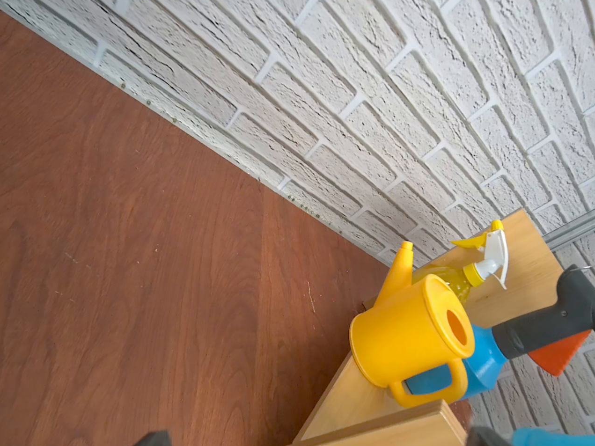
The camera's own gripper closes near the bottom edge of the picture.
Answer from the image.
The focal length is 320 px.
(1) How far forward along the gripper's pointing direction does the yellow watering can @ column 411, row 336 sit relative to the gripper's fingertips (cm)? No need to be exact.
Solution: Roughly 21 centimeters ahead of the tips.
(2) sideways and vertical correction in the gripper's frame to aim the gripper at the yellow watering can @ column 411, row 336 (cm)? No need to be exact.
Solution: To line the gripper up with the yellow watering can @ column 411, row 336 in its own frame, it should move 10 centimeters to the right and 14 centimeters down.
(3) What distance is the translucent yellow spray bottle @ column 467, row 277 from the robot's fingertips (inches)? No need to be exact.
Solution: 17 inches from the fingertips.
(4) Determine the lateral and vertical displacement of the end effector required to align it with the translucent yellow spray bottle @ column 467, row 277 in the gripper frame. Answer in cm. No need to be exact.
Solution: Go 21 centimeters to the right and 14 centimeters down.
